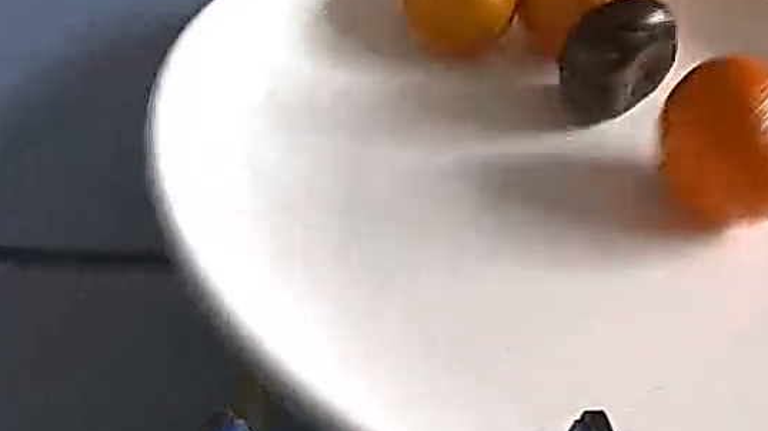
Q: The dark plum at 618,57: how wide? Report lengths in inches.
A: About 1.7 inches.
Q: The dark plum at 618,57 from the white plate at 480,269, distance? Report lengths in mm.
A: About 80 millimetres.
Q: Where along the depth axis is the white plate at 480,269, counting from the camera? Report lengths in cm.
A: About 22.1 centimetres.
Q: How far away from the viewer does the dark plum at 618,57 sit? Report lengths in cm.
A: About 25.2 centimetres.
